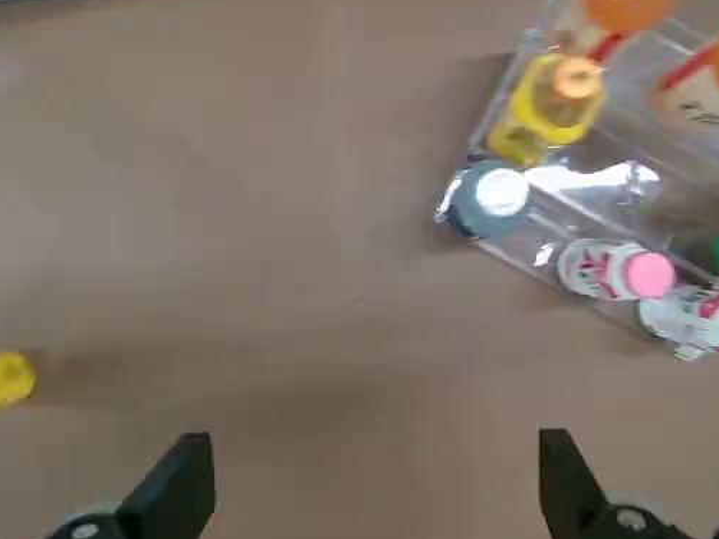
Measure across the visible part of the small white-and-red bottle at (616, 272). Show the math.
Actual size ~ 5.7 cm
Endpoints: (616, 240), (616, 299)
Apparent size = 299 - 240 = 59 px
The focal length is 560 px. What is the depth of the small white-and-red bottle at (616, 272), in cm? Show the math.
Distance = focal length * actual size / apparent size = 560 * 5.7 / 59 = 54.1 cm
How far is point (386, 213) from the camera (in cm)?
67.8
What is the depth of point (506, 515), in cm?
67.1
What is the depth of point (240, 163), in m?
0.681
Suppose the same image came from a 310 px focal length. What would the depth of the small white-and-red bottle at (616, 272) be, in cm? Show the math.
Distance = focal length * actual size / apparent size = 310 * 5.7 / 59 = 29.9 cm
